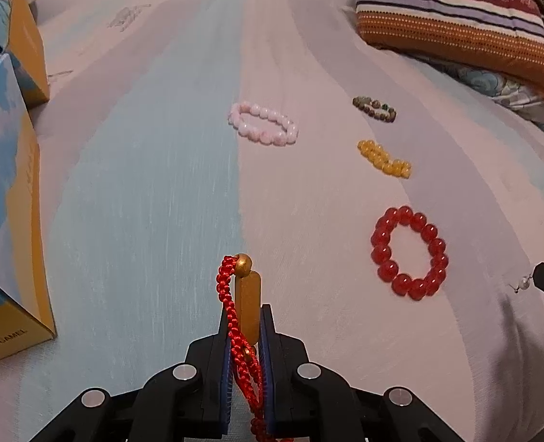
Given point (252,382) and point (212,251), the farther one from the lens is point (212,251).
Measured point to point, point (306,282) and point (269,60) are 43 cm apart.
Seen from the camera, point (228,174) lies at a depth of 23 cm.
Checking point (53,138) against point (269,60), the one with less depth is point (53,138).
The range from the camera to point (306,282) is 18 cm.
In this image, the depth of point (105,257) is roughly 17 cm.
